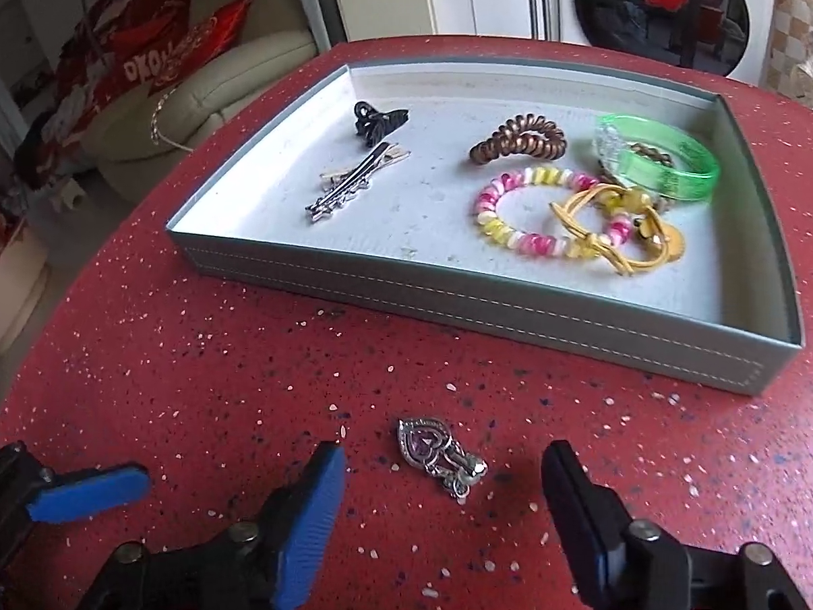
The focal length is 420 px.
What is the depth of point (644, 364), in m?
0.14
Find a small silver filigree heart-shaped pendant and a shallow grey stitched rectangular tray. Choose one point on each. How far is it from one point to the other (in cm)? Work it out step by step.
Small silver filigree heart-shaped pendant: pixel (440, 455), depth ≈ 13.3 cm
Shallow grey stitched rectangular tray: pixel (453, 293), depth ≈ 14.4 cm
Gap in the image plane ≈ 5.5 cm
Depth gap = 14.4 - 13.3 = 1.1 cm
Distance = √(gap in the image plane² + depth gap²) = √(5.5² + 1.1²) = 5.6 cm
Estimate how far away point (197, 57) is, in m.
0.93
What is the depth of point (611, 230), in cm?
16.6
